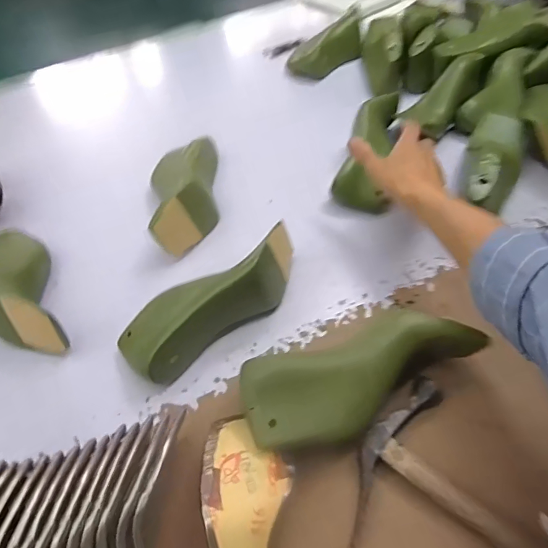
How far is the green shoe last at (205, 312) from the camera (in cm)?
46.9
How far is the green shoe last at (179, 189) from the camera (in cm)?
59.3
